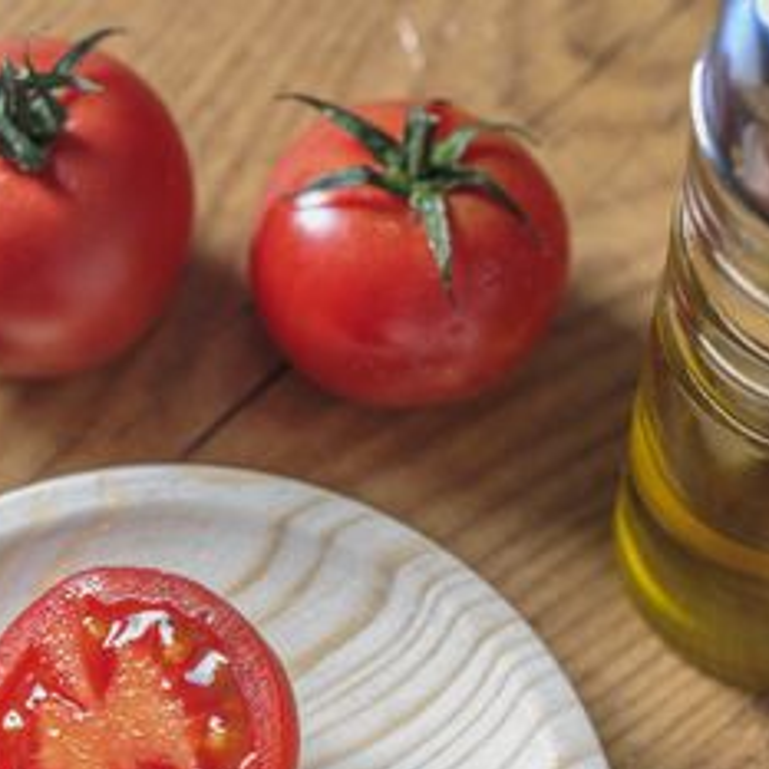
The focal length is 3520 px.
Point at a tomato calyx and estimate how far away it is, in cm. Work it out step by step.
Location: (417, 173)
Edge pixels: (282, 94), (536, 239)
Size in pixels = √((536 − 282)² + (239 − 94)²) = 292 px
True size ≈ 5.9 cm
Depth = focal length × true size ÷ size in pixels = 3520 × 5.9 ÷ 292 = 71.1 cm
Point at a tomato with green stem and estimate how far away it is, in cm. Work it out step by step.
Location: (28, 206)
Edge pixels: (11, 374), (44, 37)
Size in pixels = √((44 − 11)² + (374 − 37)²) = 339 px
True size ≈ 6.9 cm
Depth = focal length × true size ÷ size in pixels = 3520 × 6.9 ÷ 339 = 71.6 cm
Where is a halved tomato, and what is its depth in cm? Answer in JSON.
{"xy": [130, 744], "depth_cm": 67.3}
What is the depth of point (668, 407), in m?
0.681
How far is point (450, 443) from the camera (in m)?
0.745
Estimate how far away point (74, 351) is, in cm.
73.1
